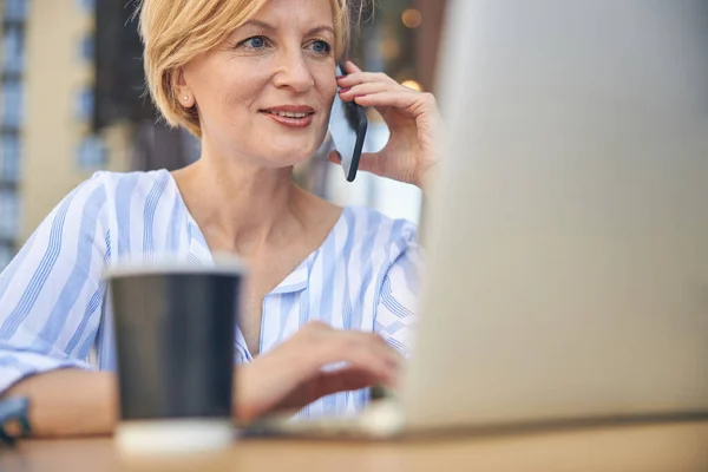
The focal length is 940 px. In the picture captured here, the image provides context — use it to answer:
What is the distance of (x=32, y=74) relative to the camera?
29.6ft

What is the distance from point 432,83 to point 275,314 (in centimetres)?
247

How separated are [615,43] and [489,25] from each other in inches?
3.9

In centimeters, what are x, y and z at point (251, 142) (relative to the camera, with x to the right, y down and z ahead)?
(-16, -15, 150)

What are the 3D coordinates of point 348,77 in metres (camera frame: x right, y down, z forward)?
(-0.01, -0.26, 1.55)

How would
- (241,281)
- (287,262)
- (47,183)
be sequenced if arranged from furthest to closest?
(47,183), (287,262), (241,281)

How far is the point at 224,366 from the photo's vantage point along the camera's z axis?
576 millimetres

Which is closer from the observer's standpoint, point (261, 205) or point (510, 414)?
point (510, 414)

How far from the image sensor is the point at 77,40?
8.00 meters

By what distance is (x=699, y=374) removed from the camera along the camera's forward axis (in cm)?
61

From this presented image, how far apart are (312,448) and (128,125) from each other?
17.5 feet

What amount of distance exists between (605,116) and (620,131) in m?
0.01

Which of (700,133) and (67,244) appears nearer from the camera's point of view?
(700,133)

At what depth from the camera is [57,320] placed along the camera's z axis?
124 cm

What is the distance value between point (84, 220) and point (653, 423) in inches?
39.3

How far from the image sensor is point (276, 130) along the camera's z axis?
1.48 m

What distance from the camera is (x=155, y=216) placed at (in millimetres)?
1517

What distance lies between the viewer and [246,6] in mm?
1427

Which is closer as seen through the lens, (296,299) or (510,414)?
(510,414)

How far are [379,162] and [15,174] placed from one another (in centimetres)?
841

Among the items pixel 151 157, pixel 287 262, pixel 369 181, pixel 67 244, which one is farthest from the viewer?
pixel 369 181

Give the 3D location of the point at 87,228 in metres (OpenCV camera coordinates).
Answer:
(-0.39, -0.01, 1.39)

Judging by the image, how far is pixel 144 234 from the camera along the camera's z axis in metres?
1.48
